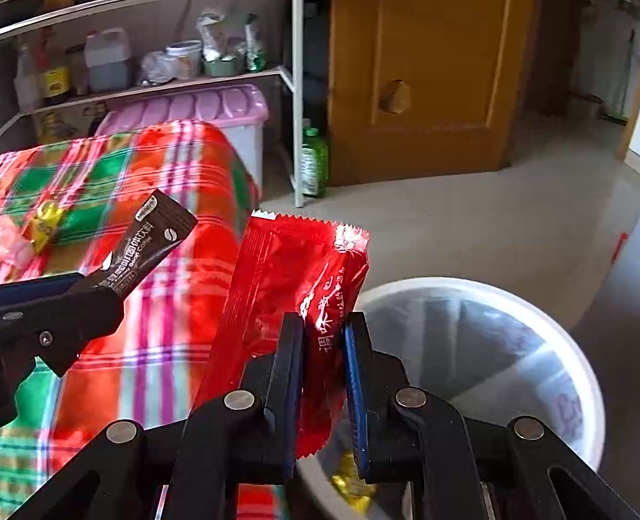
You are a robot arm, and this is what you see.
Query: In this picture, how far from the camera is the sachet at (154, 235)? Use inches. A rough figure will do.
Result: 6 in
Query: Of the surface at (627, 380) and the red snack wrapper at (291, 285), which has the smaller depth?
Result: The red snack wrapper at (291, 285)
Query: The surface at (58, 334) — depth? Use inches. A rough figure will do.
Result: 4 in
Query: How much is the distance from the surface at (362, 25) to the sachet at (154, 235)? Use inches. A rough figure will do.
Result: 44 in
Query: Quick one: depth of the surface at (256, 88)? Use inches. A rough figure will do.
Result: 49 in
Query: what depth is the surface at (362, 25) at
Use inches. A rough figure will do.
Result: 40 in
